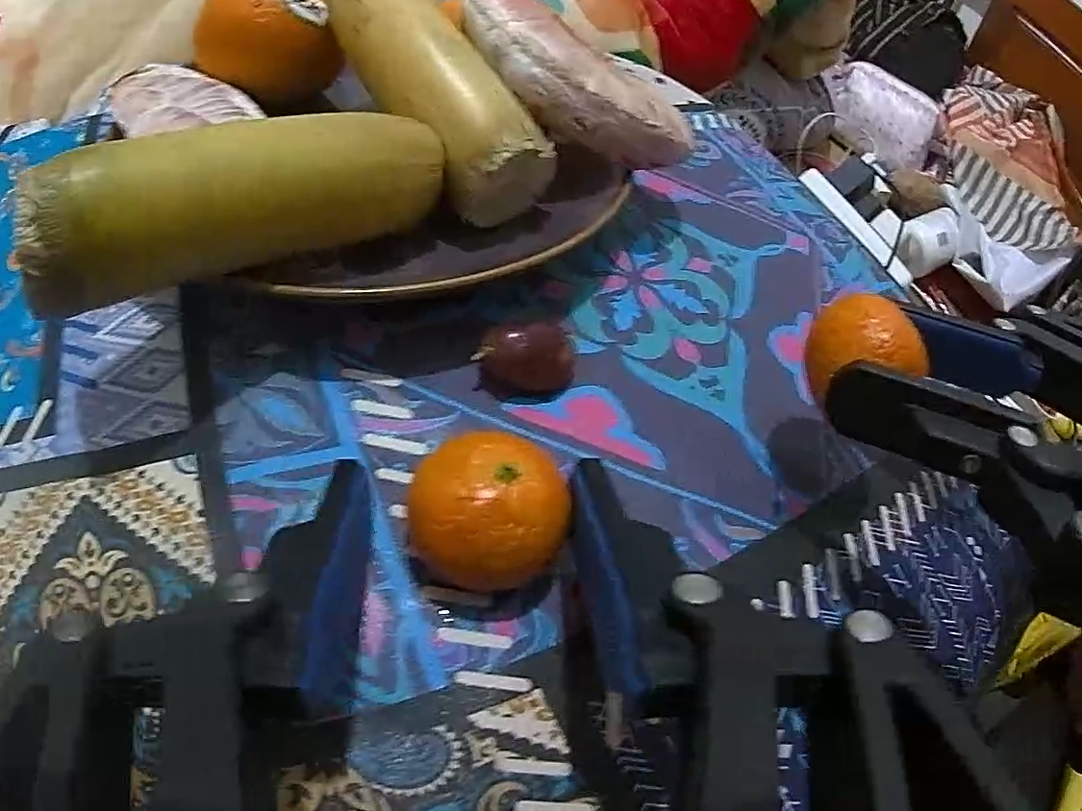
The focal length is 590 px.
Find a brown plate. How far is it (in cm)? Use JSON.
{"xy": [566, 246], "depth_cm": 15.6}
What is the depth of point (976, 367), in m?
0.117
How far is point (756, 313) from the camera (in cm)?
18.7
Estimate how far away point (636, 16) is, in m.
0.506
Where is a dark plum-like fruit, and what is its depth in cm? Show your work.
Position in the image: (528, 356)
Edges: (479, 366), (575, 356)
Size in the image = sqrt((575 - 479)**2 + (366 - 356)**2) = 97 px
Actual size ~ 2.5 cm
Distance from the camera = focal length * actual size / size in the image = 590 * 2.5 / 97 = 15.2 cm
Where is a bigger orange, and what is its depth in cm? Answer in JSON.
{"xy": [867, 347], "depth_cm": 11.6}
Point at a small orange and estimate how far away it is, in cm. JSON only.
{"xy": [490, 525], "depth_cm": 10.2}
